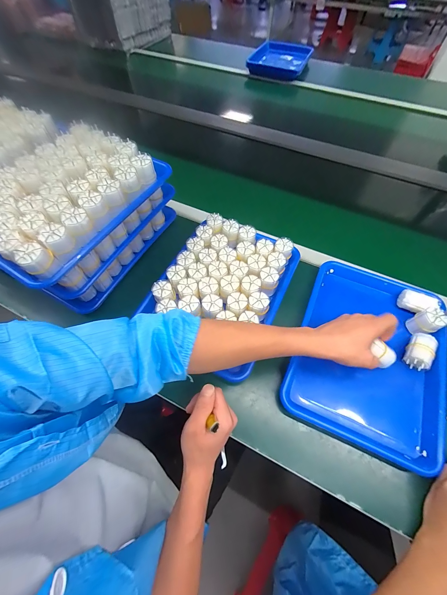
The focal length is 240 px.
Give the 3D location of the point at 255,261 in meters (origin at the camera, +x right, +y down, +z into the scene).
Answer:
(0.066, -0.074, 0.497)

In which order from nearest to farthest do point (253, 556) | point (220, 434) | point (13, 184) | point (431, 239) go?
point (220, 434), point (13, 184), point (431, 239), point (253, 556)

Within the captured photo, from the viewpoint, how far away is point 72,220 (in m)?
0.372

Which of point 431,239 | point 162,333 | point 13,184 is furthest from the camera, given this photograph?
point 431,239

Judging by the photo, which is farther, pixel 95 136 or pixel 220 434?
pixel 95 136

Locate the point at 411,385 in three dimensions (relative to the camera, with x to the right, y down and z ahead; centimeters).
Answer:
(33.0, 15.4, 42.8)

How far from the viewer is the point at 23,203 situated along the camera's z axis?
1.240 feet

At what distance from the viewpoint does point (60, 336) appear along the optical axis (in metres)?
0.252

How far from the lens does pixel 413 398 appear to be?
16.49 inches

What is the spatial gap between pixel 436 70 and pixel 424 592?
2.858 meters

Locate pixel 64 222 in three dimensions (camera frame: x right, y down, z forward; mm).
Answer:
(-241, -114, 368)

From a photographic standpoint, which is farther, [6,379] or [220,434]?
[220,434]

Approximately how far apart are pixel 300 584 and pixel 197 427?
492mm

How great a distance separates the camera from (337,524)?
20.08 inches

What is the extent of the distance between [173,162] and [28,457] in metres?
0.854

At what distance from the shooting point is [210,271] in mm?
486

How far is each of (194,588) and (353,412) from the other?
348 mm

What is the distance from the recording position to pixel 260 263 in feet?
1.623

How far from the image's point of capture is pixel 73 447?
0.798 feet

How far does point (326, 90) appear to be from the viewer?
1.197 m

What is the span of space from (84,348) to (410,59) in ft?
9.512

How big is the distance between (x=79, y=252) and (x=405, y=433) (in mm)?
607

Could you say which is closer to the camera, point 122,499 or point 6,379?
point 6,379
